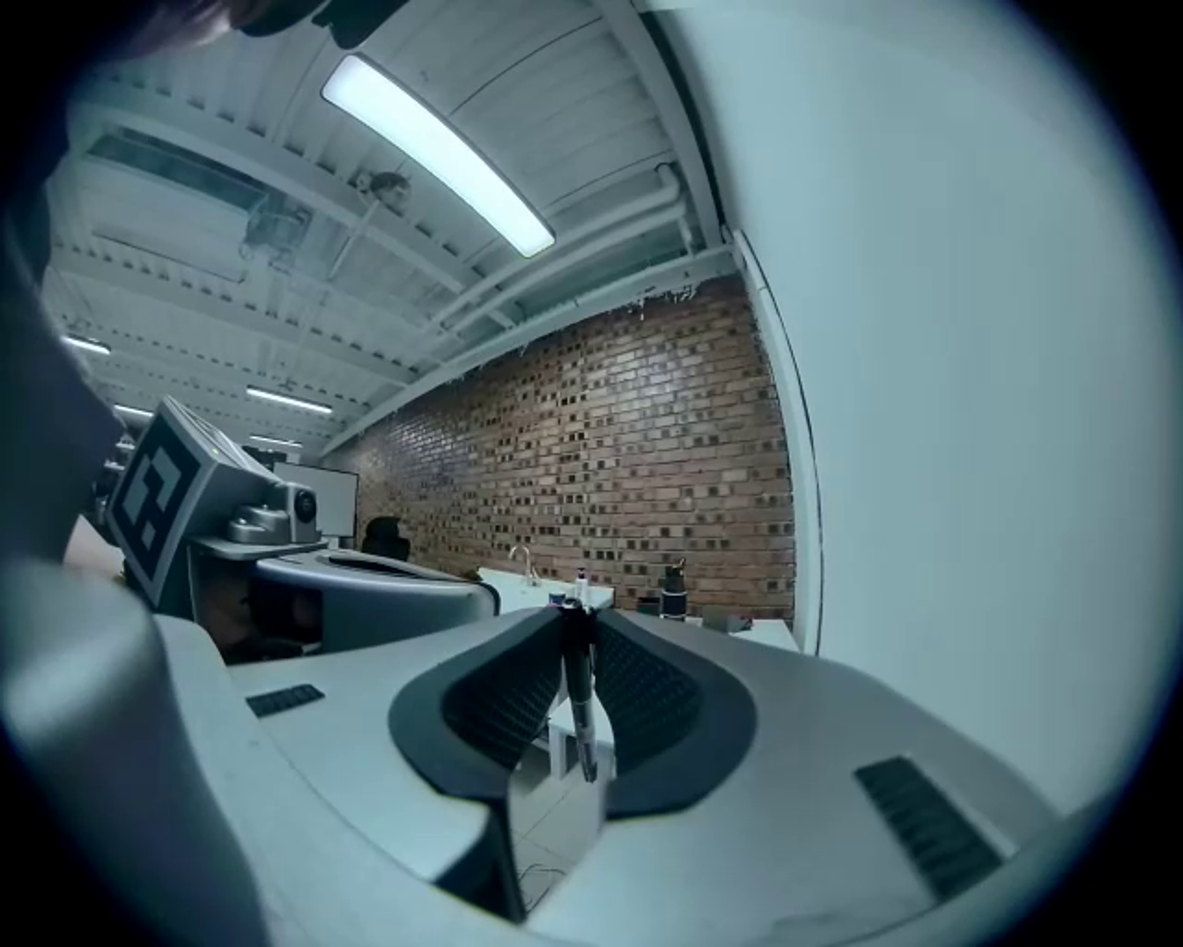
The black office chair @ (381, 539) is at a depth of 1.608 meters.
